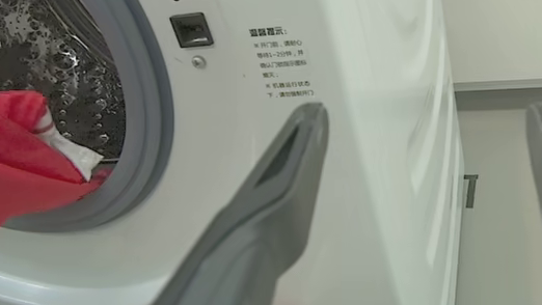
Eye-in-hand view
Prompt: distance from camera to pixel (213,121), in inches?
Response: Depth: 13.0 inches.

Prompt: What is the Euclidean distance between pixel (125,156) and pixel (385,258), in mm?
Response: ~182 millimeters

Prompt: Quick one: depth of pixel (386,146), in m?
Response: Depth: 0.329 meters.

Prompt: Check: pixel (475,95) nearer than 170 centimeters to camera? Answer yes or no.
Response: yes

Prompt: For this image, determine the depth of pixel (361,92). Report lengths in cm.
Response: I'd estimate 28.1 centimeters.

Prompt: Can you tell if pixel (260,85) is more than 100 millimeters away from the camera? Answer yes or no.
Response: yes

